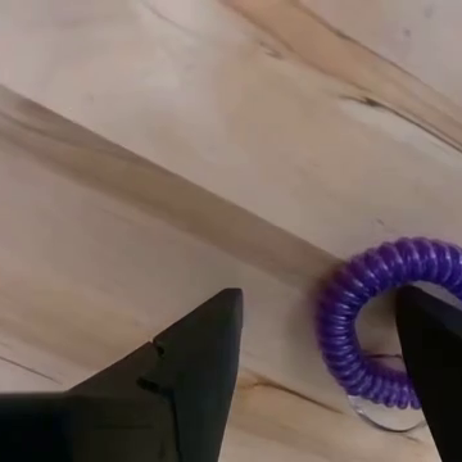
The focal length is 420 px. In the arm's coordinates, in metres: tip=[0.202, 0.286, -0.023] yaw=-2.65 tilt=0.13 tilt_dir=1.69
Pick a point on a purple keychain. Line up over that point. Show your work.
Purple keychain: at (340, 316)
Going straight down, the gripper lands at: (323, 303)
Gap right in the image: about 0.003 m
Gap up in the image: about 0.008 m (as if seen from straight overhead; perspective puts the point's pixel below the landing spot)
Image right, in the arm's axes = (cos(yaw), sin(yaw)) = (cos(-2.65), sin(-2.65)) = (-0.882, -0.472)
Image up, in the arm's axes = (-sin(yaw), cos(yaw)) = (0.472, -0.882)
Move = gap right * image right + gap up * image up = 0.003 * (-0.882, -0.472) + 0.008 * (0.472, -0.882) = (0.001, -0.008) m
New position = tip + move = (0.202, 0.286) + (0.001, -0.008) = (0.203, 0.278) m
Distance to move = sqrt(0.001^2 + (-0.008)^2) = 0.008 m
Lined up before moving (within 0.02 m)? 0.008 < 0.02, so yes
